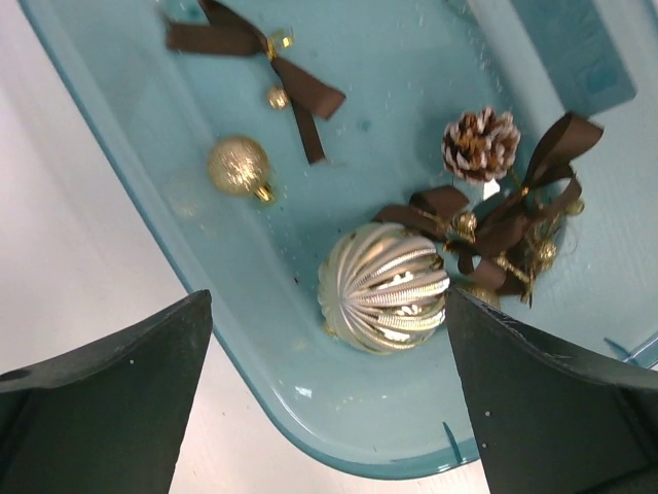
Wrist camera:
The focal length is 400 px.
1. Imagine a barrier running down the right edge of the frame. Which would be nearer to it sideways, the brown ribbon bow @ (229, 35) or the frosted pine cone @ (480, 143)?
The frosted pine cone.
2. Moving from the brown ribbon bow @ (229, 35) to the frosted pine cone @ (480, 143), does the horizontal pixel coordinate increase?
Yes.
